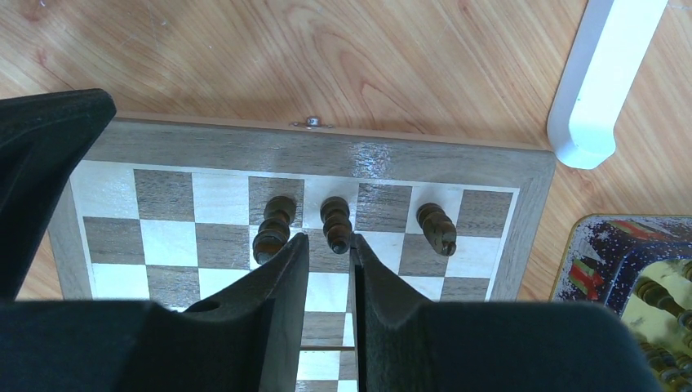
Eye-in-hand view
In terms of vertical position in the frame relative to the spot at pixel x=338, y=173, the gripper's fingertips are further down.
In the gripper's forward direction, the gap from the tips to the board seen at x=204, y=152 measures 5.6 centimeters.
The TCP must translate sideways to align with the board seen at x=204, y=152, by 6.8 centimeters left.
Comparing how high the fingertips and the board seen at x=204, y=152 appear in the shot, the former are lower.
